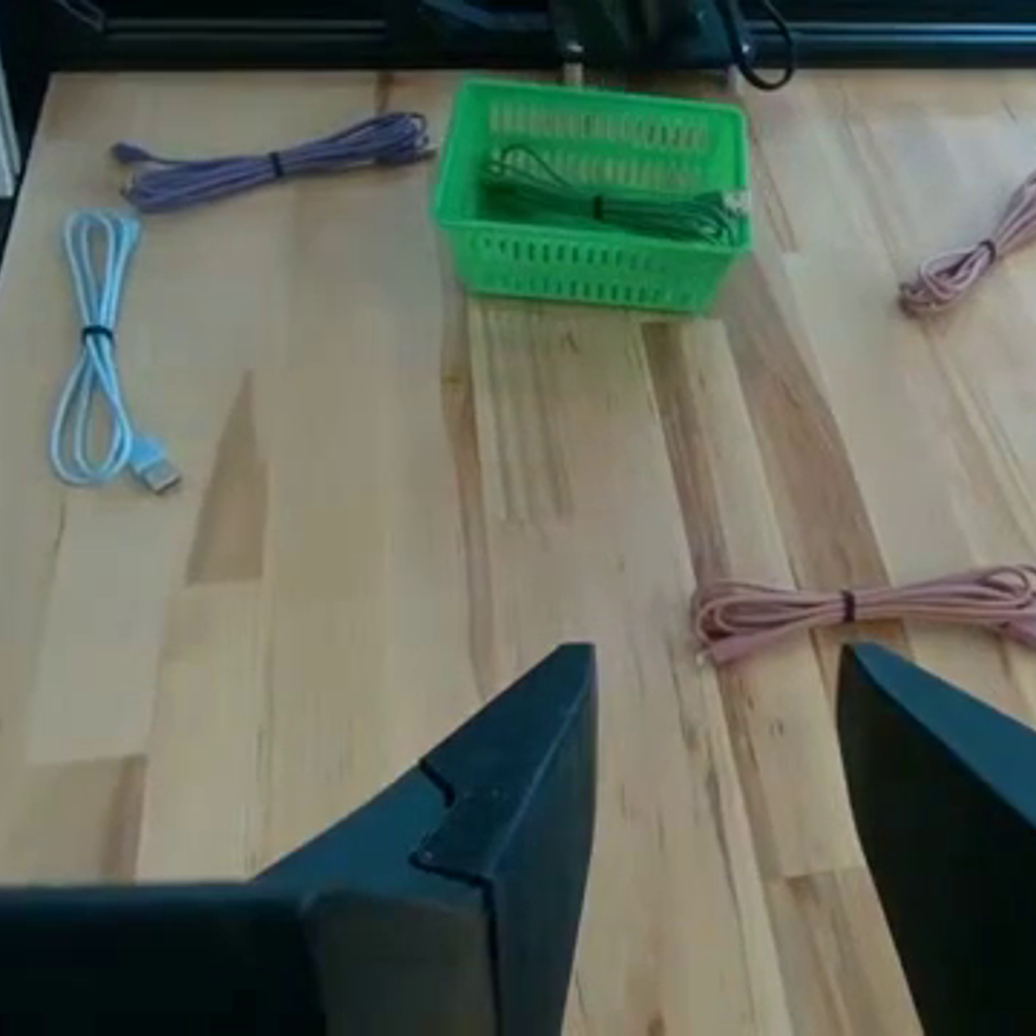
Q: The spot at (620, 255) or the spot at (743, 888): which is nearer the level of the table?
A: spot at (743, 888)
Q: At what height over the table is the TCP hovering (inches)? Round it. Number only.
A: 10
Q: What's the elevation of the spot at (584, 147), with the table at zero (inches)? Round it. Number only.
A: 1
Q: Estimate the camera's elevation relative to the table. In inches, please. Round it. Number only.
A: 14
